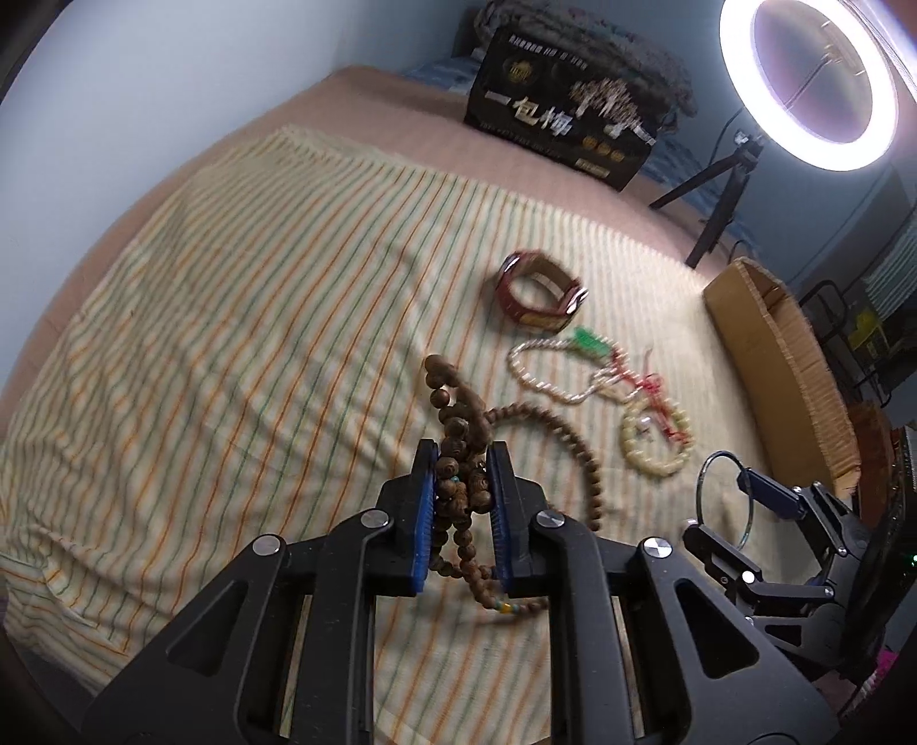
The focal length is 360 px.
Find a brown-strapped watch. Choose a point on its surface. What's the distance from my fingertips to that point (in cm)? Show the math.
Where the fingertips would meet: at (459, 455), depth ~ 13.1 cm
Brown-strapped watch: at (533, 265), depth ~ 23.3 cm
Ahead = object depth - fingertip depth = 23.3 - 13.1 = 10.2 cm
Right of the fingertips ~ 5.1 cm
Down from the fingertips ~ -10.2 cm
Total distance = sqrt(ahead**2 + right**2 + down**2) = sqrt(10.2**2 + 5.1**2 + (-10.2)**2) = 15.3 cm
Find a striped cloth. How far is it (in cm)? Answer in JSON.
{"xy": [234, 389], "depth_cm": 14.5}
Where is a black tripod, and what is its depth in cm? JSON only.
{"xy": [711, 236], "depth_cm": 33.7}
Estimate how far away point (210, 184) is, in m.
0.20
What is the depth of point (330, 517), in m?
0.13
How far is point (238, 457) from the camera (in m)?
0.13
